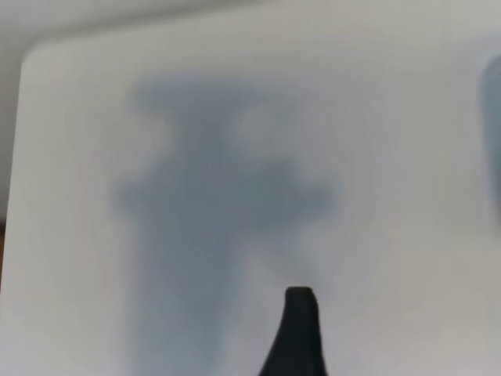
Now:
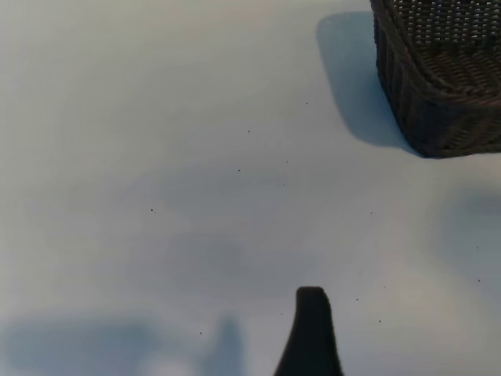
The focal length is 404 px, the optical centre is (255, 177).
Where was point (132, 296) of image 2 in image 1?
out of view
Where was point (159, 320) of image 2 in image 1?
out of view
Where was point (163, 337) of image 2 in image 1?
out of view
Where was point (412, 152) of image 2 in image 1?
out of view
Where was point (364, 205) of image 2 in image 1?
out of view
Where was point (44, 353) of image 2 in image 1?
out of view
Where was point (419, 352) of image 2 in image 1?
out of view
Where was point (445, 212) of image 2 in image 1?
out of view
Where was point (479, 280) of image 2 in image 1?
out of view
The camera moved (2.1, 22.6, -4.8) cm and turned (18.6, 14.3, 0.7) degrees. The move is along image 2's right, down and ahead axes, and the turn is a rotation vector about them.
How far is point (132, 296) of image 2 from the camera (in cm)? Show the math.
In image 1: out of view, so can't triangulate
Estimated depth ~ 28.4 cm
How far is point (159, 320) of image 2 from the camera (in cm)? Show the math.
In image 1: out of view, so can't triangulate
Estimated depth ~ 27.7 cm
